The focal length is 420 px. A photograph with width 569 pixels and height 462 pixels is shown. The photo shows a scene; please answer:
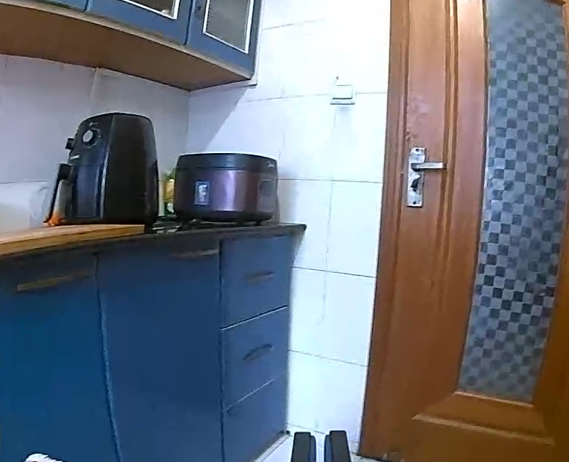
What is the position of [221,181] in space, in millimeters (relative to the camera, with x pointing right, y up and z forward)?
(-177, 144, 1175)

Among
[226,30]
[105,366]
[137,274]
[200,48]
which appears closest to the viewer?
[105,366]

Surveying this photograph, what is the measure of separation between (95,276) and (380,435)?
1054 mm

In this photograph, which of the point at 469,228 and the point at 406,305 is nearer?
the point at 469,228

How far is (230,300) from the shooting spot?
1.105 metres

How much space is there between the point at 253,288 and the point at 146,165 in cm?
46.7

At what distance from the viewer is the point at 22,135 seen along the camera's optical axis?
100.4cm

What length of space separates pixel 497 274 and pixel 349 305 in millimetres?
485

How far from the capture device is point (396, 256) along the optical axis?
1.222m

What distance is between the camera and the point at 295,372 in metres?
1.425

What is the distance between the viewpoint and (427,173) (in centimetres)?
117.1

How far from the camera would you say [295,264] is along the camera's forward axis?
1.414 m

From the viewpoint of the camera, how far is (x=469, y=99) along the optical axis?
1108 millimetres

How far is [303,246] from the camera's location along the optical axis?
1.402 meters

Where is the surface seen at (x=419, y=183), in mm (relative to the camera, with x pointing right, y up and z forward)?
(391, 151, 1184)

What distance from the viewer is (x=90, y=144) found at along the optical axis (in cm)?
92.4

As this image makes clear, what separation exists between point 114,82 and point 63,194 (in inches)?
21.67

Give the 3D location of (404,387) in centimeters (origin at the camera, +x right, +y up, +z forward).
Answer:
(38.2, -48.7, 120.7)

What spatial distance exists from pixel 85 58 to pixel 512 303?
57.76 inches

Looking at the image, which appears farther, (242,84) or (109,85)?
(242,84)

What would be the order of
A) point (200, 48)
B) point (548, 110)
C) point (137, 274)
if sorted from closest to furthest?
point (137, 274) → point (548, 110) → point (200, 48)

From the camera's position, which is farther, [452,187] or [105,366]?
[452,187]

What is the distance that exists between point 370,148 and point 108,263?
0.863m
